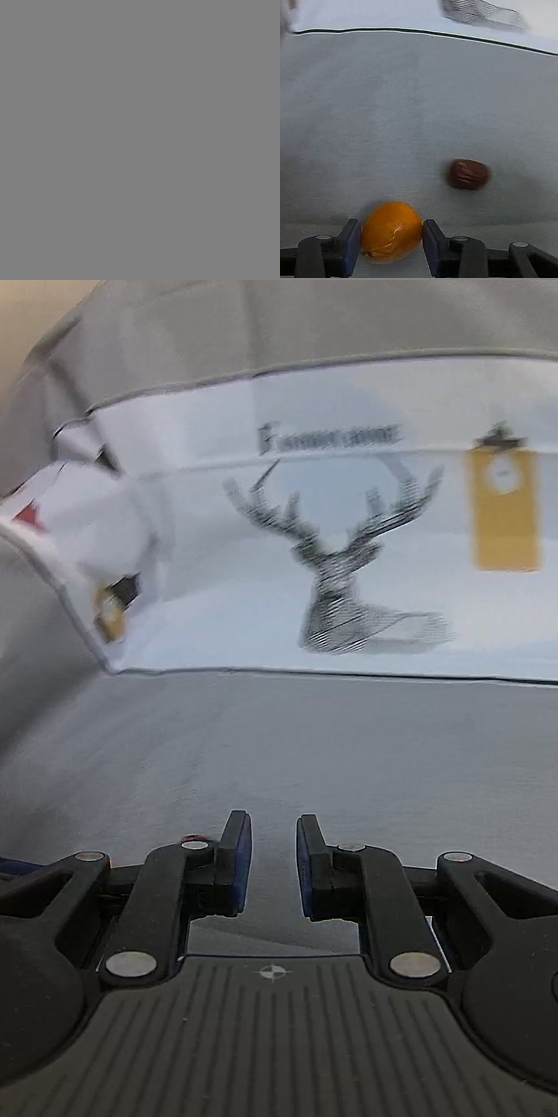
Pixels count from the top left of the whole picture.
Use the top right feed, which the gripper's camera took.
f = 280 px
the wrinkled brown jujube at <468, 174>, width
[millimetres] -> 23 millimetres
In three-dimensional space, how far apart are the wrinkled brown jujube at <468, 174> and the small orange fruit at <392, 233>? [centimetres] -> 8.2 centimetres
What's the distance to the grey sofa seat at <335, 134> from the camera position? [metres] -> 0.221 metres
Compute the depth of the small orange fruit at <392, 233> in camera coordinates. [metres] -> 0.144 metres
